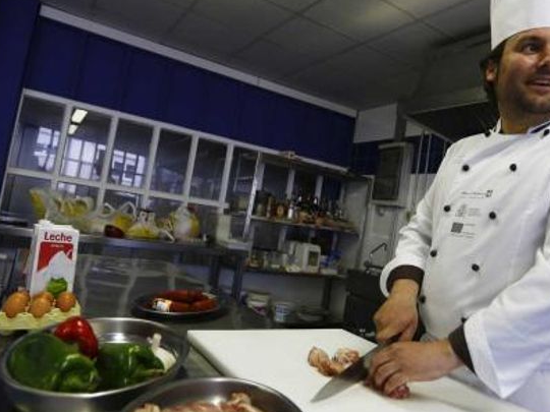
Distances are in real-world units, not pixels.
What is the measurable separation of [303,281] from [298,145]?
1366mm

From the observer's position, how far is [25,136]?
3557 millimetres

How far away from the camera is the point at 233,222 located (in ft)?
12.7

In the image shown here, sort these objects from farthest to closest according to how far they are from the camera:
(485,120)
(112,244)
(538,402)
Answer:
(112,244), (485,120), (538,402)

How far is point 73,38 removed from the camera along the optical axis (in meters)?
3.54

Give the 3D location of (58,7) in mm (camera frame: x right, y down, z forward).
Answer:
(-1589, -1478, 3455)

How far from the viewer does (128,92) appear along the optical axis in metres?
3.73

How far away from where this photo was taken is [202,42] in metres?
3.63

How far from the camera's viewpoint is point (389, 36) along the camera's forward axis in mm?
2874

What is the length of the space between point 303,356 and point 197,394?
363 mm

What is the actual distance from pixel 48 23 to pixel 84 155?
99 centimetres

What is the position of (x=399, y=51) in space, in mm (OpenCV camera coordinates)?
(901, -1115, 3072)

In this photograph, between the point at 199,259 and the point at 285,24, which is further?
the point at 199,259

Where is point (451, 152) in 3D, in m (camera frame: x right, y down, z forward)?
(0.56, -0.17, 1.33)

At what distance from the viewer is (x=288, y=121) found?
14.3 feet

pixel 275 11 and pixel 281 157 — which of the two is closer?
pixel 275 11

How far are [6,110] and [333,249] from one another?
3.00 m

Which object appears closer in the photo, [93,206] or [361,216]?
[93,206]

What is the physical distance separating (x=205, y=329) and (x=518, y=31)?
1080 mm

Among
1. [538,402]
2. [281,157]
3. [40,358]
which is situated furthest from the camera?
[281,157]

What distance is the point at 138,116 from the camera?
377 cm

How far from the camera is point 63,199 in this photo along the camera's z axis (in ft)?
10.8

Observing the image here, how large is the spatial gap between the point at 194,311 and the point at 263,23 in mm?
2467
